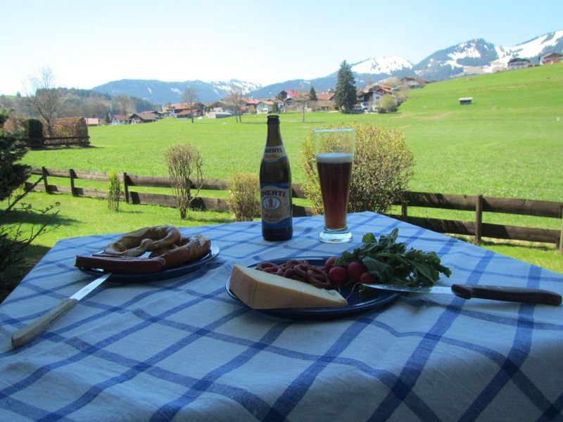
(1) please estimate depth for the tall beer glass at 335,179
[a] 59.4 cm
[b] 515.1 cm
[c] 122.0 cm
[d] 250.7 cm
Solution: c
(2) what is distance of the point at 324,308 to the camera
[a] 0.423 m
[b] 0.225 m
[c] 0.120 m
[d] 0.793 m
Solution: d
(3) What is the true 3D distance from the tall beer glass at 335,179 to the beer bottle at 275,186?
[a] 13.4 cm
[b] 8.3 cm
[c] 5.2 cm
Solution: a
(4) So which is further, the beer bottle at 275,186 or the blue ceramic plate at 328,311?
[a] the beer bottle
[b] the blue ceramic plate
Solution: a
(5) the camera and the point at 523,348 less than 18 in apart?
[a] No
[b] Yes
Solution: a
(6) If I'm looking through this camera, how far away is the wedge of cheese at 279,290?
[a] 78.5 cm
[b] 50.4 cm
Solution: a
